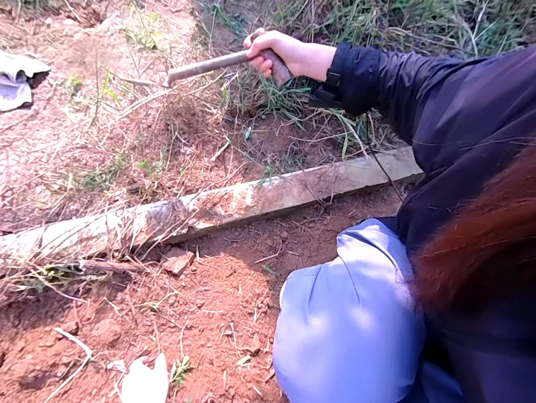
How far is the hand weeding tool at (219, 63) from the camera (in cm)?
46.7
